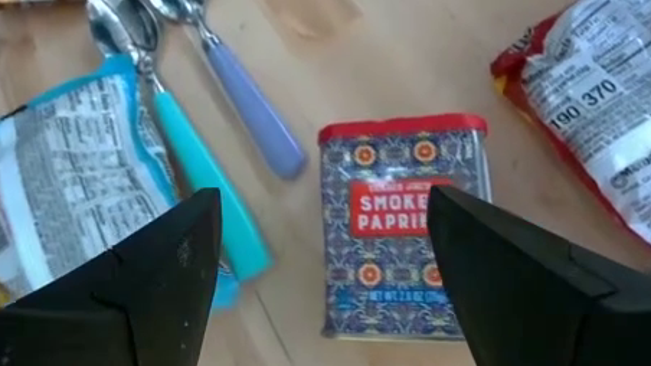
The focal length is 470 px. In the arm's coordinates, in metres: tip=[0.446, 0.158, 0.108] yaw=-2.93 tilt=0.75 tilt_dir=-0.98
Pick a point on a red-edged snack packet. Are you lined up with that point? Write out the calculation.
Red-edged snack packet: at (627, 75)
Going straight down, the gripper lands at: (381, 241)
Error right in the image ≈ 0.095 m
Error up in the image ≈ 0.059 m
Image right, in the arm's axes = (cos(yaw), sin(yaw)) = (cos(-2.93), sin(-2.93)) = (-0.978, -0.210)
Image up, in the arm's axes = (-sin(yaw), cos(yaw)) = (0.210, -0.978)
Move = error right × image right + error up × image up = 0.095 × (-0.978, -0.210) + 0.059 × (0.210, -0.978) = (-0.081, -0.078) m
New position = tip + move = (0.446, 0.158) + (-0.081, -0.078) = (0.365, 0.080) m
Distance to move = √((-0.081)² + (-0.078)²) = 0.112 m
Lined up (within 0.02 m)? 0.112 ≥ 0.02, so no
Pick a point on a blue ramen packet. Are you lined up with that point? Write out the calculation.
Blue ramen packet: at (59, 177)
Going straight down, the gripper lands at: (381, 241)
Error right in the image ≈ -0.134 m
Error up in the image ≈ 0.029 m
Image right, in the arm's axes = (cos(yaw), sin(yaw)) = (cos(-2.93), sin(-2.93)) = (-0.978, -0.210)
Image up, in the arm's axes = (-sin(yaw), cos(yaw)) = (0.210, -0.978)
Move = error right × image right + error up × image up = -0.134 × (-0.978, -0.210) + 0.029 × (0.210, -0.978) = (0.137, 0.000) m
New position = tip + move = (0.446, 0.158) + (0.137, 0.000) = (0.583, 0.158) m
Distance to move = √(0.137² + 0.000²) = 0.137 m
Lined up (within 0.02 m)? 0.137 ≥ 0.02, so no
